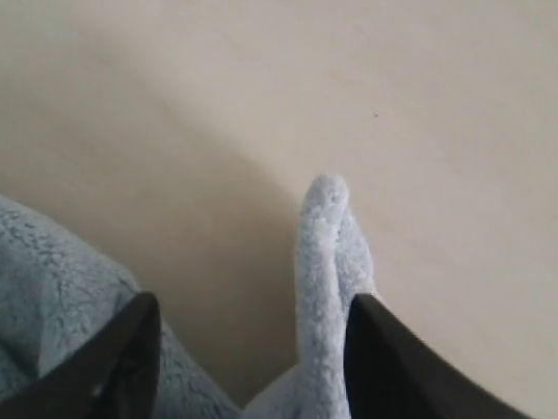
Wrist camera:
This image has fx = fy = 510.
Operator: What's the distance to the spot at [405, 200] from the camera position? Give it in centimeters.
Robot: 22.8cm
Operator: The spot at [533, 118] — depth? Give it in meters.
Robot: 0.257m
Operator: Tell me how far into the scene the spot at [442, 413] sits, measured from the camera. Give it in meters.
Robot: 0.073m
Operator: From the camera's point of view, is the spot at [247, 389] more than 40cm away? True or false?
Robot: False
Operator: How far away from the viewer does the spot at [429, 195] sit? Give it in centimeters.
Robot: 23.2cm
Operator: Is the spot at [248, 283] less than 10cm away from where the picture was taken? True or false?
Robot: False
